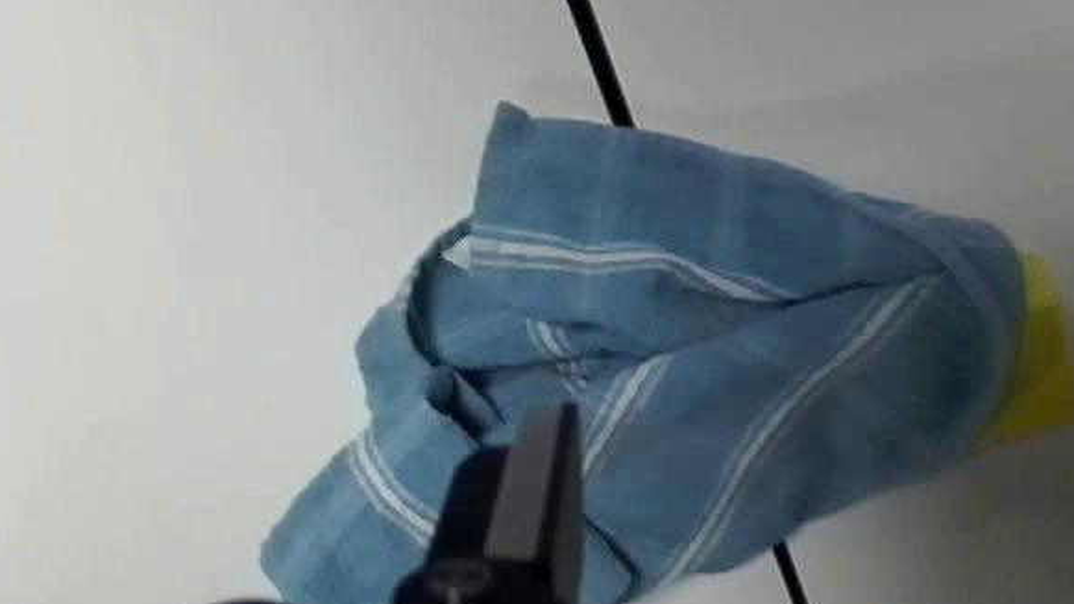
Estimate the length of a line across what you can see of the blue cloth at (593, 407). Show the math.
Physical span: about 21.4 cm
Edges: (357, 347), (893, 483)
Apparent span = sqrt((893 - 357)^2 + (483 - 347)^2) = 553 px
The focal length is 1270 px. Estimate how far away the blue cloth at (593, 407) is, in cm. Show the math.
Depth = focal length * physical span / apparent span = 1270 * 21.4 / 553 = 49.1 cm
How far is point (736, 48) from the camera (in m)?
0.476
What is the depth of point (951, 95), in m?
0.474
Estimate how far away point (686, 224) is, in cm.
47.5
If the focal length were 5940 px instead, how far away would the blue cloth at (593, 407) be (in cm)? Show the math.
Depth = focal length * physical span / apparent span = 5940 * 21.4 / 553 = 229.9 cm
